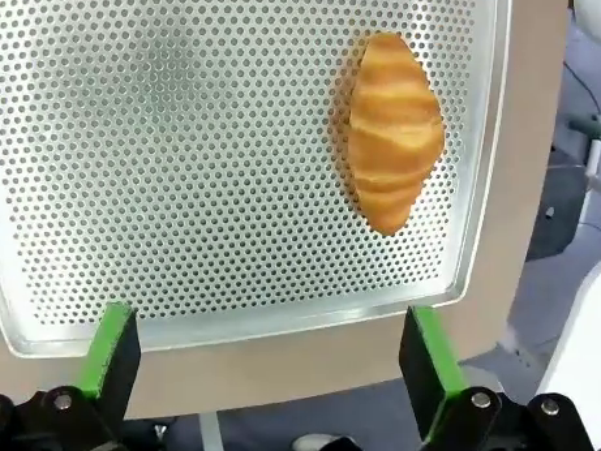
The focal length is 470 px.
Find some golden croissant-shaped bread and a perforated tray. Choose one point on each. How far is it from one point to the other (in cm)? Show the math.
Golden croissant-shaped bread: at (396, 133), depth ~ 29.3 cm
Perforated tray: at (147, 78), depth ~ 29.2 cm
Gap across the image ~ 16.3 cm
Depth gap = 29.3 - 29.2 = 0.1 cm
Total distance = sqrt(gap across the image**2 + depth gap**2) = sqrt(16.3**2 + 0.1**2) = 16.3 cm
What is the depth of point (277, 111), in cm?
32.0
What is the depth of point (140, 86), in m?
0.29
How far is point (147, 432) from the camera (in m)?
1.59
